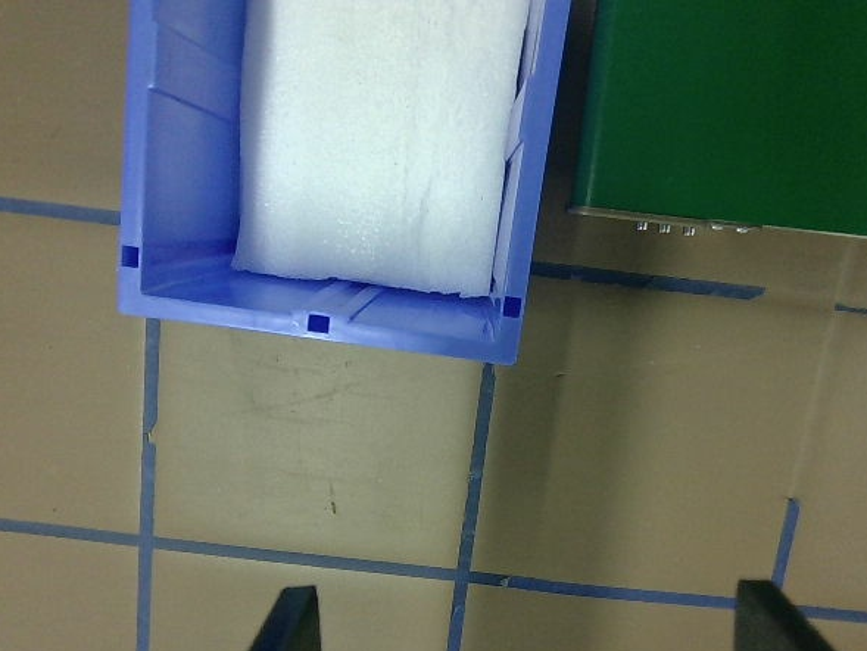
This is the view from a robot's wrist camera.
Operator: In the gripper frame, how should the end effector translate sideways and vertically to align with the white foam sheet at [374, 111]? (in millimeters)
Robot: Left: 71 mm; up: 180 mm
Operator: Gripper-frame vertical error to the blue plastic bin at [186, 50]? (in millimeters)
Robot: Up: 192 mm
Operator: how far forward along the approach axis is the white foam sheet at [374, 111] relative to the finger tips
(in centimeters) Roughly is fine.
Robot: 28 cm
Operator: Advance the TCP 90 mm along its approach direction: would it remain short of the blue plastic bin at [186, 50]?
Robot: Yes
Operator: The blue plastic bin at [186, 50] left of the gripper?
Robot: Yes
